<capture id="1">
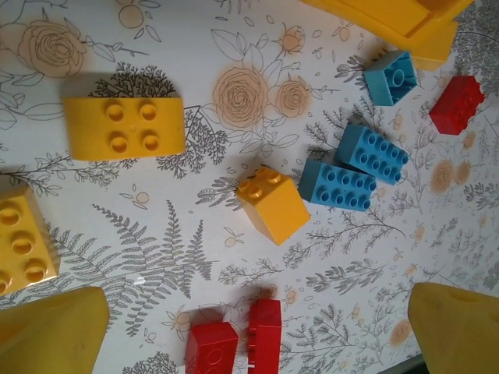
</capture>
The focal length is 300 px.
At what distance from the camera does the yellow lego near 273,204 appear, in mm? 199 millimeters
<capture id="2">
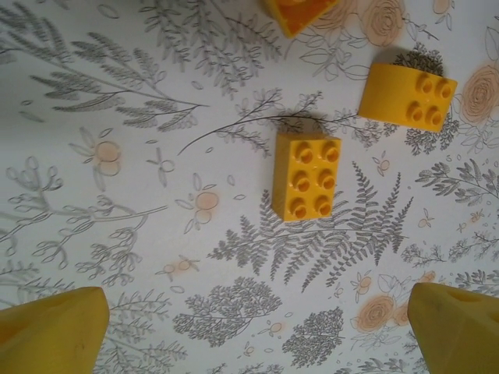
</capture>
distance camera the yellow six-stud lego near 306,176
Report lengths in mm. 168 millimeters
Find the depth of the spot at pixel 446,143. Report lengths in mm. 224 millimeters
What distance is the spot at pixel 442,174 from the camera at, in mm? 234 millimeters
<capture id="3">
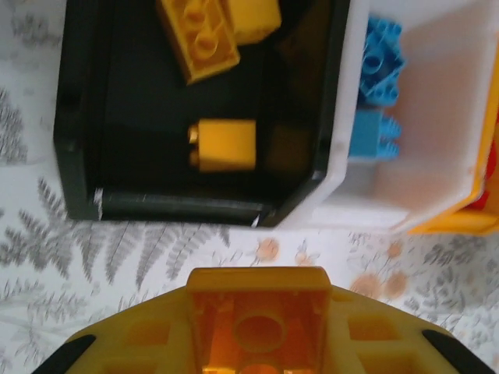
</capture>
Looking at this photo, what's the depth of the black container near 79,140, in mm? 111 millimeters
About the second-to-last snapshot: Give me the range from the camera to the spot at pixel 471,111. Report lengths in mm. 221 millimeters
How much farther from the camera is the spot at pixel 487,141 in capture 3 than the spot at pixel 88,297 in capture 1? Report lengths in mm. 119 millimeters
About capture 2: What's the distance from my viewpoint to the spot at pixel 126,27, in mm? 133 millimeters
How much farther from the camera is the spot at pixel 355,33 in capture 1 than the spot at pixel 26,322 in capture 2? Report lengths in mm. 162 millimeters
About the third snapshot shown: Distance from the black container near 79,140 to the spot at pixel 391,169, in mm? 233 millimeters
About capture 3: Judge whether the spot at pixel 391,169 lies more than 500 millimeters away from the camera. no
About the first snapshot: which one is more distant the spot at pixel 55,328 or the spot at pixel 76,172 the spot at pixel 76,172
